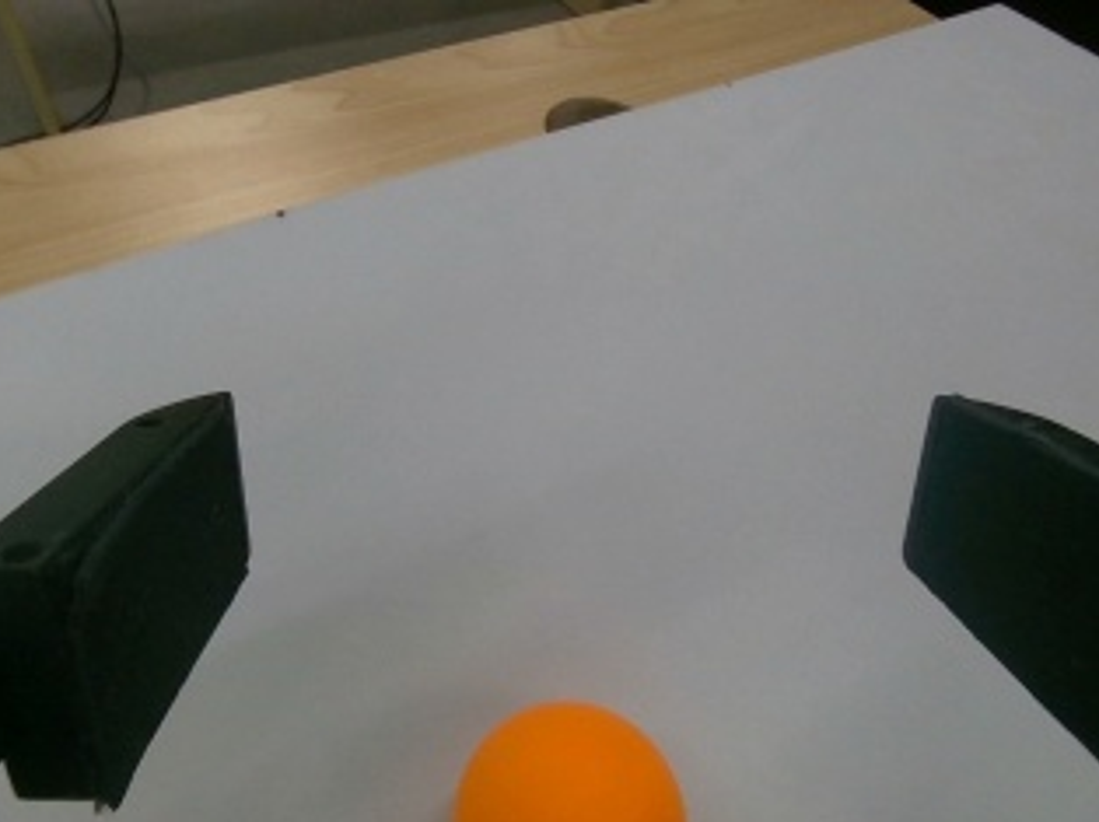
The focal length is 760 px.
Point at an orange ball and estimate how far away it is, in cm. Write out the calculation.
Pixel: (565, 778)
Edges: (467, 771), (670, 771)
Size in the image = 670 - 467 = 203 px
Actual size: about 3.4 cm
Depth = focal length * actual size / size in the image = 760 * 3.4 / 203 = 12.7 cm
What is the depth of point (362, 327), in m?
0.220
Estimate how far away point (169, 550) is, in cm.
7.8
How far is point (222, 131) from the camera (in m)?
0.304
